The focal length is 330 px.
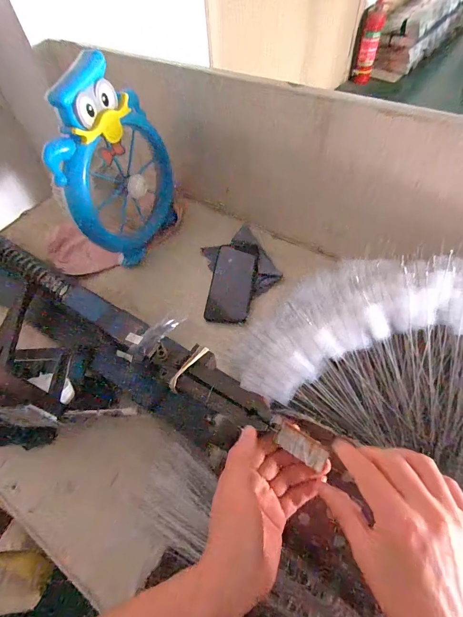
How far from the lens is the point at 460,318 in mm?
356

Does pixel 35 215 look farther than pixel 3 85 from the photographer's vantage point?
No

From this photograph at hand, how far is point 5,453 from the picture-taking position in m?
0.46

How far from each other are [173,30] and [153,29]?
0.10 meters

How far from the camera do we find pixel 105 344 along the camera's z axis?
1.642 feet

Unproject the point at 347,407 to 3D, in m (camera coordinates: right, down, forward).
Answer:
(0.145, 0.123, 0.409)

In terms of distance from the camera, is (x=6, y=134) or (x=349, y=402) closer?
(x=349, y=402)

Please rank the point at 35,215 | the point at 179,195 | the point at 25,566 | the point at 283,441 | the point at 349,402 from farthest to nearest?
the point at 35,215 → the point at 179,195 → the point at 25,566 → the point at 349,402 → the point at 283,441

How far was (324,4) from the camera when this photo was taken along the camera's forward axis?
205.5cm

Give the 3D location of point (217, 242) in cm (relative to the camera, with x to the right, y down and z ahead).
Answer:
(-3.0, -14.1, 70.3)

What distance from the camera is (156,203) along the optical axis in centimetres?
66.2

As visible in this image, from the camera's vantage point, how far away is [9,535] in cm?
49.7

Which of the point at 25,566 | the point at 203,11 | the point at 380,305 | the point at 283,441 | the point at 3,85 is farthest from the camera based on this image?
the point at 203,11

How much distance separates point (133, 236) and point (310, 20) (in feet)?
7.80

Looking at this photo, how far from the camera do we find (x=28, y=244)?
714mm

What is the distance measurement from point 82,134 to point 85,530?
0.53 m

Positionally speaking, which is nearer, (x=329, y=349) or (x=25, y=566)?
(x=329, y=349)

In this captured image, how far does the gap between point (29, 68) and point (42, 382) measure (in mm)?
1070

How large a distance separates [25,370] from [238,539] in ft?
1.07

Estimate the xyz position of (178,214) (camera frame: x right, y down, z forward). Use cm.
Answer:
(-11.1, -19.6, 68.3)

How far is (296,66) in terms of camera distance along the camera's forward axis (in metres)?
2.16

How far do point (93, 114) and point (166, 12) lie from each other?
3.241 feet

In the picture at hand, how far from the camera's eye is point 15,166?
107.8cm
